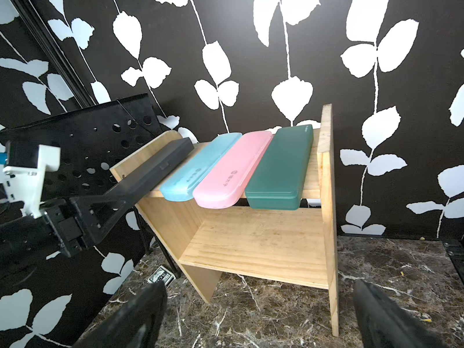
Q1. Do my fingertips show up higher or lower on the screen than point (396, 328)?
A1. Higher

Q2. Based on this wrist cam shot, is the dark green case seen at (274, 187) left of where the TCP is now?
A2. No

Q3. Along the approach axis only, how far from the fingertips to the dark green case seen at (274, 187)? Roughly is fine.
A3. 15 centimeters

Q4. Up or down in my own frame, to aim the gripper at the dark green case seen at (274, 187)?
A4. Down

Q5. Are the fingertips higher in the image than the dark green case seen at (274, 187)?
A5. No

